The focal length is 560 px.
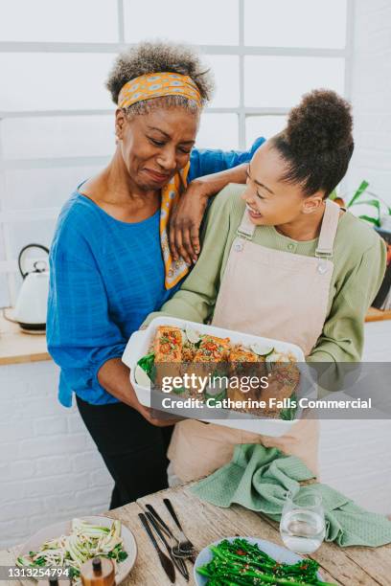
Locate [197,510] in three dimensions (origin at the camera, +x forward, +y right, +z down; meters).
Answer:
(1.25, 0.01, 0.49)

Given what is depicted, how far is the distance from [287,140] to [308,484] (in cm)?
83

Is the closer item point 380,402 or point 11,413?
point 11,413

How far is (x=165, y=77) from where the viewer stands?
1379mm

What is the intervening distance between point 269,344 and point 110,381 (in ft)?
1.53

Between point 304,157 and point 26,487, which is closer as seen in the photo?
point 304,157

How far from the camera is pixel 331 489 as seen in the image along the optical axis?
4.42ft

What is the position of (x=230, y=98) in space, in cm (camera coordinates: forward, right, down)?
(281, 18, -99)

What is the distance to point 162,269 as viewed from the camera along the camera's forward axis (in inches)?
62.0

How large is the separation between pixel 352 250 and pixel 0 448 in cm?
162

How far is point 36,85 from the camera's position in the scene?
2.44 meters

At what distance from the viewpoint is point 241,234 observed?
151 centimetres

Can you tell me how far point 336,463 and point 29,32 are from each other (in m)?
2.43

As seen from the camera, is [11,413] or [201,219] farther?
[11,413]

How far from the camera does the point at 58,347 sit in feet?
4.91

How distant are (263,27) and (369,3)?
547 millimetres

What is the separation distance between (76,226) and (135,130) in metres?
0.28

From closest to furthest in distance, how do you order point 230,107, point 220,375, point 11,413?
1. point 220,375
2. point 11,413
3. point 230,107

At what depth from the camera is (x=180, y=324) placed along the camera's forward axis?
128 cm

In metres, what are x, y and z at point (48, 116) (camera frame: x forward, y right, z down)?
(2.49, -0.66, -0.79)

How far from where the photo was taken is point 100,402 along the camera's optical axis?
5.22 ft

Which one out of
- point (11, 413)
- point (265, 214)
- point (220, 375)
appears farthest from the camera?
point (11, 413)

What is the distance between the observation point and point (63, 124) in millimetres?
2531
